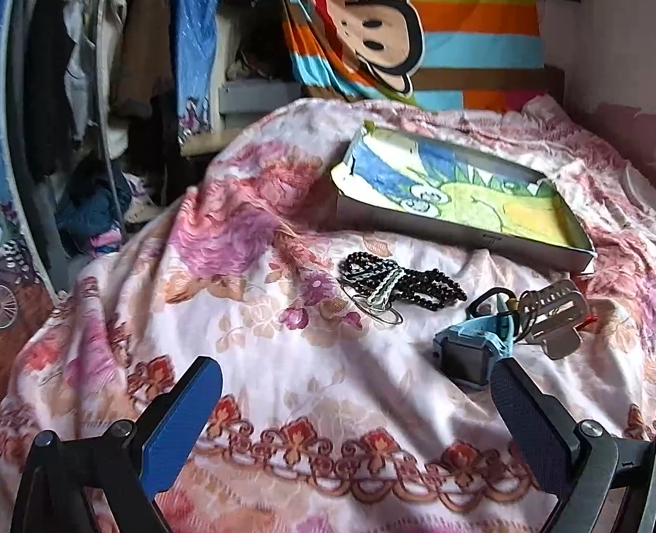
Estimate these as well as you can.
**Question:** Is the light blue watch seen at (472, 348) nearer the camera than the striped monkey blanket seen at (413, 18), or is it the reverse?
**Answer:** the light blue watch

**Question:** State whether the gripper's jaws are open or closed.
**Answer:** The gripper's jaws are open.

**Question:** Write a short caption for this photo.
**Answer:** Accessories on a floral bedspread

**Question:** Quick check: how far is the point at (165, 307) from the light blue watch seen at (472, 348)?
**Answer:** 22.1 centimeters

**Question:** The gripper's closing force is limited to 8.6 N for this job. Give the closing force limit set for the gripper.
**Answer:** The closing force limit is 8.6 N.

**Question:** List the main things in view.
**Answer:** In view are a floral bedspread, a shallow box with a colourful cartoon picture, black beads, a light blue watch, a hair claw clip, a striped cloth with a monkey face, hanging clothes and two gripper jaws.

